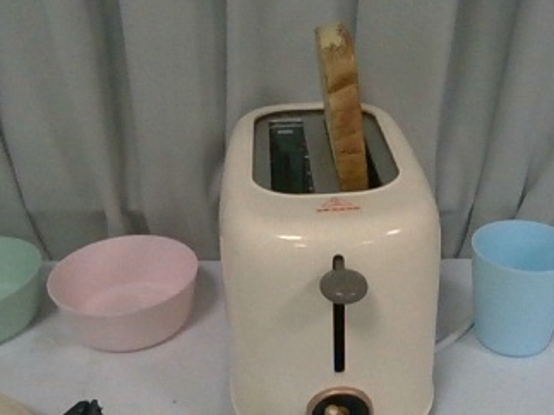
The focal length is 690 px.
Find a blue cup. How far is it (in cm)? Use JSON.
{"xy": [511, 307], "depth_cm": 49.0}
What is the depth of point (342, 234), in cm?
36.5
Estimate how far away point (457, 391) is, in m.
0.485
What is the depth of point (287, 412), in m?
0.411
